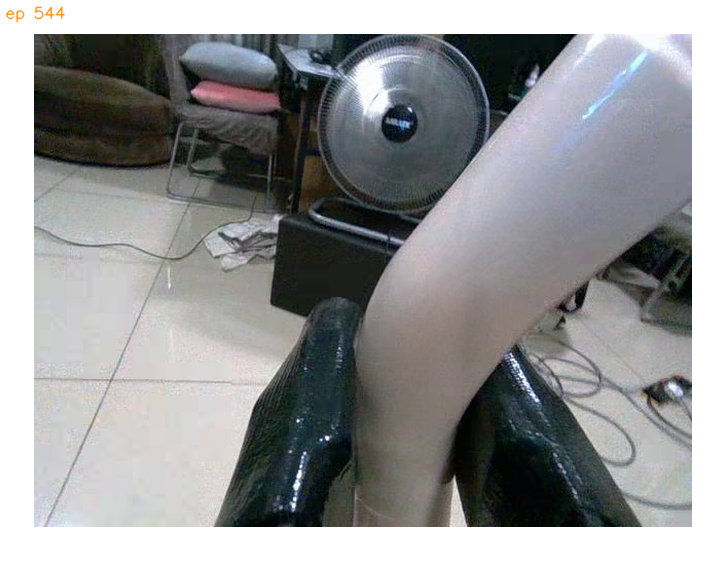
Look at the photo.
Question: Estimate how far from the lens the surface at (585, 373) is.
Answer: The surface at (585, 373) lies at roughly 48.2 in from the camera.

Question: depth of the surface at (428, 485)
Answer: The depth of the surface at (428, 485) is 2.9 in.

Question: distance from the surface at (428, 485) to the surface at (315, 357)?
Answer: Measured in 3D, the distance from the surface at (428, 485) to the surface at (315, 357) is 1.3 in.

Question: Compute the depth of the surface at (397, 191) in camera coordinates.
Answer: The surface at (397, 191) has a depth from the camera of 41.7 in.

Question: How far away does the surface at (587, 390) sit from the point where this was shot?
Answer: The surface at (587, 390) is at a depth of 45.7 in.

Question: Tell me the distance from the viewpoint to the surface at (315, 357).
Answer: The depth of the surface at (315, 357) is 2.5 in.

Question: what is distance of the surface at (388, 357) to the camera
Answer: From the viewpoint of this photo, the surface at (388, 357) is 2.5 in away.

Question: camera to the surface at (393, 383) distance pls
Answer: Measured from the camera, the surface at (393, 383) is 2.6 in away.

